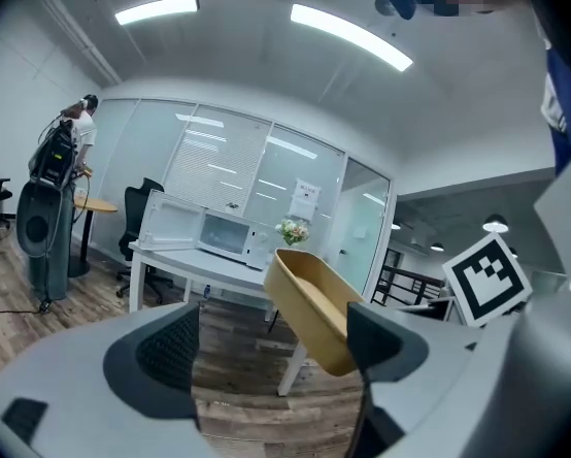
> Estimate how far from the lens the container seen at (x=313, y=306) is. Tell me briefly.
It's 0.4 feet away.
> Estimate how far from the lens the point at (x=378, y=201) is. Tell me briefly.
It's 7.6 feet away.
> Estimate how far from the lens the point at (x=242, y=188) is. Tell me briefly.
It's 5.8 feet away.
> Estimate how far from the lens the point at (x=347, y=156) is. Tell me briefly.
It's 6.7 feet away.
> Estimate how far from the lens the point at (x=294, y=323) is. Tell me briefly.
It's 0.5 feet away.
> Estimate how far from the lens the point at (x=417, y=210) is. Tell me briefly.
It's 8.1 feet away.
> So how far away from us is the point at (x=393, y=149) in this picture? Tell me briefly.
About 7.4 feet from the camera.
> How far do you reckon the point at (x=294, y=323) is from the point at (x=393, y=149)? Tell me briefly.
They're about 10.4 feet apart.
